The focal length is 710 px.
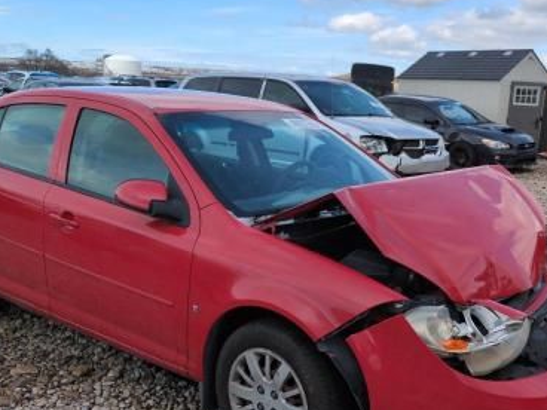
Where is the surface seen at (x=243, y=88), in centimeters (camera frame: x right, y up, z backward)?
(-47, 182, -1122)

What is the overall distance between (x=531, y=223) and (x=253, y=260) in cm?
141

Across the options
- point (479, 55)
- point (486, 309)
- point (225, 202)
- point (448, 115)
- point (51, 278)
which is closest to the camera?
point (486, 309)

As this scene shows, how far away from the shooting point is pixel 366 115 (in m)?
11.2

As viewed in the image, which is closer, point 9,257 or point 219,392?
point 219,392

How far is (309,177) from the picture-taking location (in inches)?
153

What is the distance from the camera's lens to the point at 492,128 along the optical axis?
15097mm

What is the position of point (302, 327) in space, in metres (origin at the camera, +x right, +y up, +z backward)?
(0.12, -0.49, -2.83)

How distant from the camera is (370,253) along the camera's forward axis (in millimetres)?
3170

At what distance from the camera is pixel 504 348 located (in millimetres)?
2697

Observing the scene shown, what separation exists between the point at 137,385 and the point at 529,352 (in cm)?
220

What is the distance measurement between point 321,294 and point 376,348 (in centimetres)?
30

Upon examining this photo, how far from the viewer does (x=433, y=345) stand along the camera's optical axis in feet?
8.79

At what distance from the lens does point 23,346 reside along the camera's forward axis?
176 inches

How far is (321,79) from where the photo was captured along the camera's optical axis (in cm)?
1138

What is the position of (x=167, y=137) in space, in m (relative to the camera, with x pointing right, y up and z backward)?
(-0.53, 0.33, -3.56)

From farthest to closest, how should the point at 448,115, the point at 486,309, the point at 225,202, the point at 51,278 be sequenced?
the point at 448,115 > the point at 51,278 > the point at 225,202 > the point at 486,309

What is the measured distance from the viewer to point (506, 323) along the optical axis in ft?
8.93

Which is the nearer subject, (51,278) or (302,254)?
(302,254)

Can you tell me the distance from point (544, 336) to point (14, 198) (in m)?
2.96

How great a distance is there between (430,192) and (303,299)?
83cm

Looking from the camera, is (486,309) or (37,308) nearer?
(486,309)

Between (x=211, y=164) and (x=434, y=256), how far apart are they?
123 centimetres
